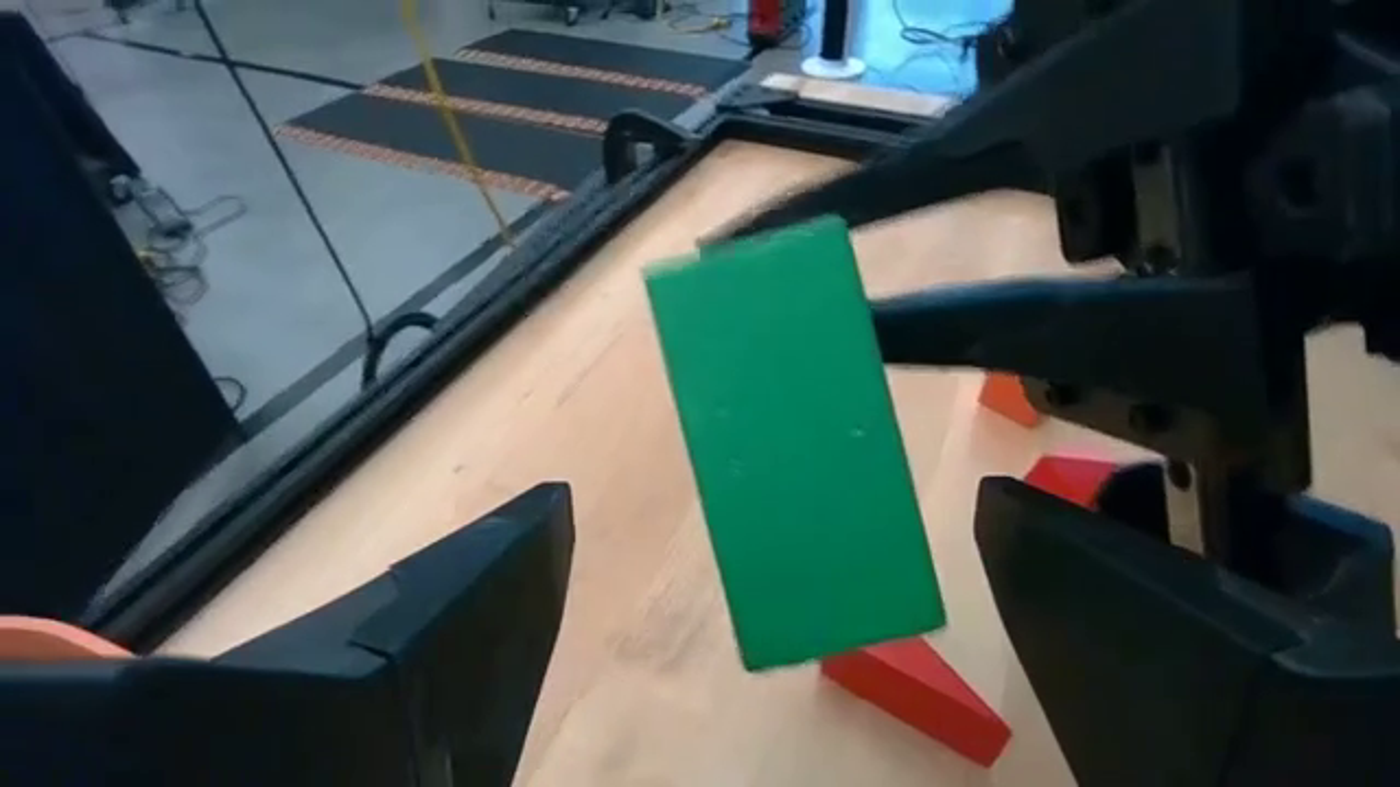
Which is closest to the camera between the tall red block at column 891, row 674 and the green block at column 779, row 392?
green block

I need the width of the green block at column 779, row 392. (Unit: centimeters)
3.0

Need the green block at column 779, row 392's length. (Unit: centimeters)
6.1

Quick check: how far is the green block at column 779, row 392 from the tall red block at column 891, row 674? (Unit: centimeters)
17.4

